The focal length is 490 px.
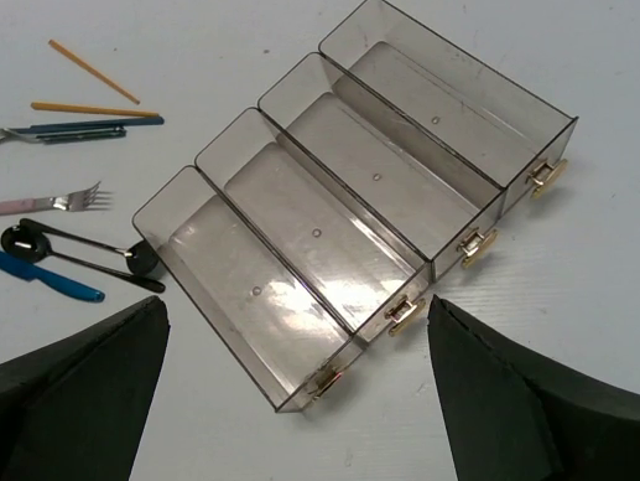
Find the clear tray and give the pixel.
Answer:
[367, 180]

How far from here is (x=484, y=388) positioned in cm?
10.0

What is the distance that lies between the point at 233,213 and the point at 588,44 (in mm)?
374

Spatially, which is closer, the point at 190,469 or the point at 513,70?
the point at 190,469

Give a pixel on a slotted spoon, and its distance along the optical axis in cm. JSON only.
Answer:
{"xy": [26, 242], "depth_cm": 52.5}

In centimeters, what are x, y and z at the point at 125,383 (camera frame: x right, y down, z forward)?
(-4.7, 3.5, 11.6)

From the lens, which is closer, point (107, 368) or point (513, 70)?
point (107, 368)

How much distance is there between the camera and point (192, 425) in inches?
16.82

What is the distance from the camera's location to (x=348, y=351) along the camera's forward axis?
37.0cm

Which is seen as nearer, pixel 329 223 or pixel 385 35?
pixel 329 223

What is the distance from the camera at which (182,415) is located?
0.432m

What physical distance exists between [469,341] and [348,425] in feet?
1.028

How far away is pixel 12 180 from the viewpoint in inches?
22.83

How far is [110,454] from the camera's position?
4.24 inches

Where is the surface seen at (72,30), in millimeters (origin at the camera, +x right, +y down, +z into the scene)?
(-327, -277, 640)

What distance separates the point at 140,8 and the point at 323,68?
296 millimetres

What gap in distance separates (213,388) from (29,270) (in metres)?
0.263

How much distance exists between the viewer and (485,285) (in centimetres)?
40.6

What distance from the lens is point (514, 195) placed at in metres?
0.398
